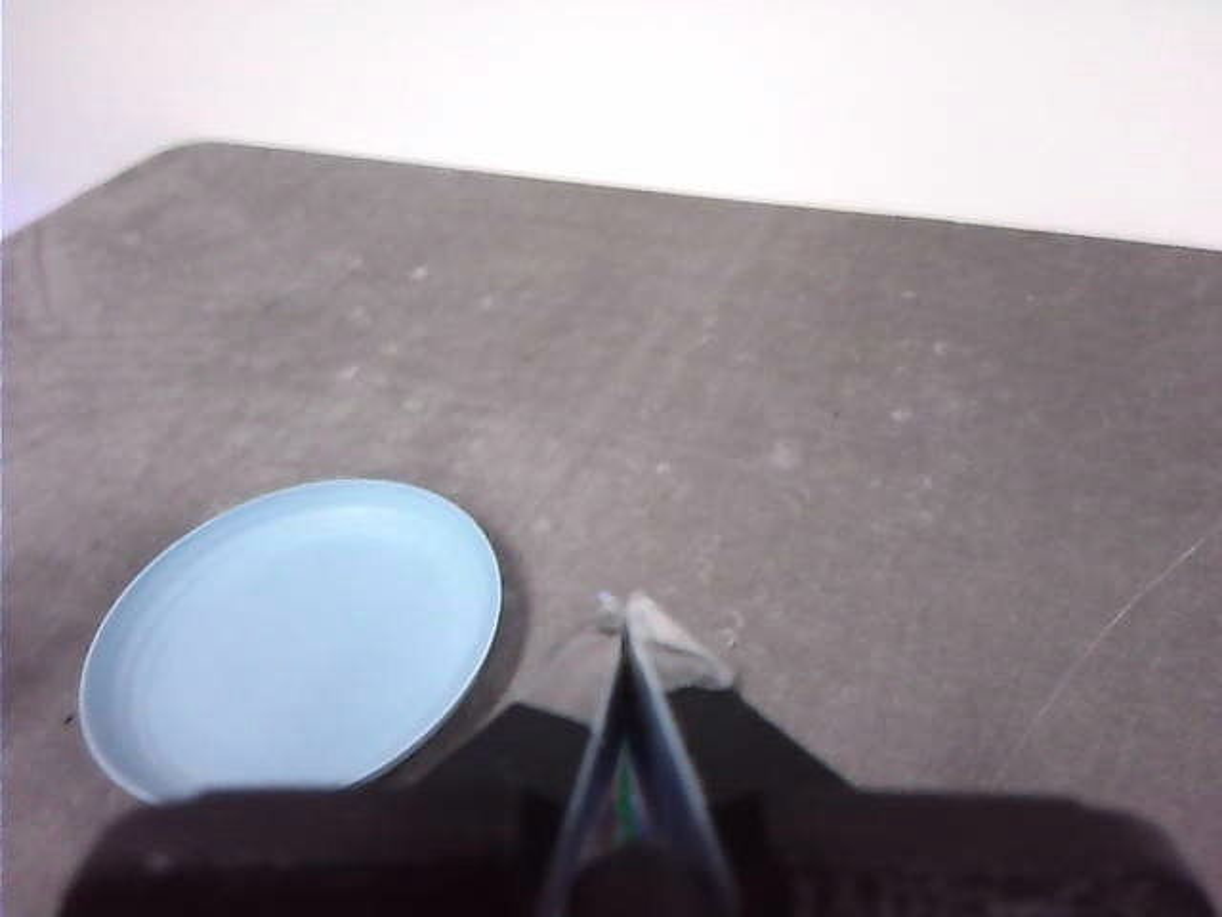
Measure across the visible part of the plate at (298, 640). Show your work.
Physical span ≈ 19.2 cm
Edges: (89, 652), (496, 621)
Span in the image = √((496 - 89)² + (652 - 621)²) = 408 px
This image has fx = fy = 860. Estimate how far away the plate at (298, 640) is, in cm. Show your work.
Distance from the camera = focal length × physical span / span in the image = 860 × 19.2 / 408 = 40.5 cm
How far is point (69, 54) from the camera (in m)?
0.954
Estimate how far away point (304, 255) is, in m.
0.763
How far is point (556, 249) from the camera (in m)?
0.748
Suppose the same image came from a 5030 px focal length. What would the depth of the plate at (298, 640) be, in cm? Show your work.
Distance from the camera = focal length × physical span / span in the image = 5030 × 19.2 / 408 = 236.7 cm
